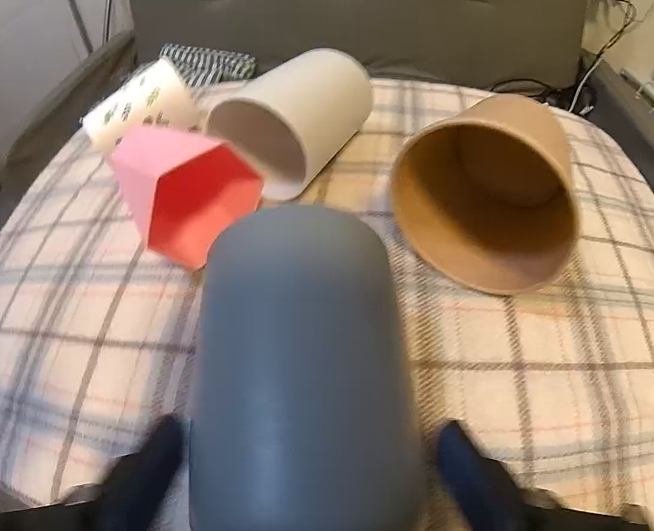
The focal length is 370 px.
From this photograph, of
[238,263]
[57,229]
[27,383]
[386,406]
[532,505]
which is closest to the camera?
[532,505]

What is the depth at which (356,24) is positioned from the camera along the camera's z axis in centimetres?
74.1

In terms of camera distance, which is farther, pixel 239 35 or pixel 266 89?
pixel 239 35

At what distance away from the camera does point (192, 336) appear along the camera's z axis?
0.17 metres

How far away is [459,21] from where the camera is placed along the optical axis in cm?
68.4

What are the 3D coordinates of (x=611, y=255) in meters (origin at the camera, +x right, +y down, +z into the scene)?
(0.190, -0.015, 0.195)

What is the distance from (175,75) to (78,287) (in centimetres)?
16.9

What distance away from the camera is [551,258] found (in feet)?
0.51

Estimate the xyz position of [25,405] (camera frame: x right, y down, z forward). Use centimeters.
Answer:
(-16.4, 6.9, 14.0)

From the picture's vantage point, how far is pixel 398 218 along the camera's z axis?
0.590 feet

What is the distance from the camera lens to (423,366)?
0.15 m

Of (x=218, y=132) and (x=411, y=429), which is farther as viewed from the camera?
(x=218, y=132)

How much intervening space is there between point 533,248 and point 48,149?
2.976 feet

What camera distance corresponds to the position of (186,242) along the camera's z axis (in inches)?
7.28

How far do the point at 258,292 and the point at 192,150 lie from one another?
9.6 centimetres

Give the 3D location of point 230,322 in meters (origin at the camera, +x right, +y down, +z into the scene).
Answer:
(-0.026, 0.015, 0.097)

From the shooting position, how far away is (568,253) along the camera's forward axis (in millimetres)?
134

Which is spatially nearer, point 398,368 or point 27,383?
point 398,368

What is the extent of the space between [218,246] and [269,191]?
105mm

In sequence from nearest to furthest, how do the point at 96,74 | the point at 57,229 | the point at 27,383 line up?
1. the point at 27,383
2. the point at 57,229
3. the point at 96,74

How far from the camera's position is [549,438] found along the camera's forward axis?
12.7cm

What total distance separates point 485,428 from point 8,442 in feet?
0.79
